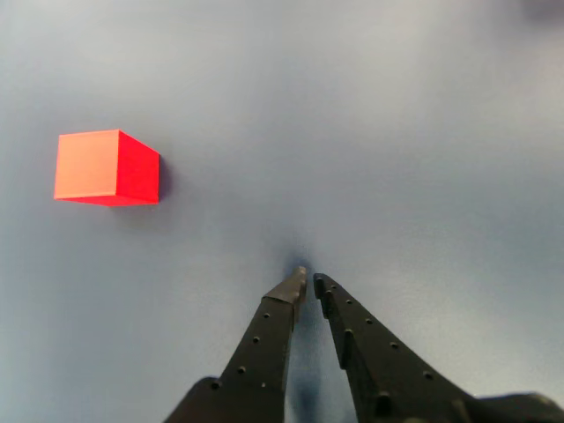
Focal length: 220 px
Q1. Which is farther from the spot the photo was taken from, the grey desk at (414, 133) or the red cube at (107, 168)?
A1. The grey desk.

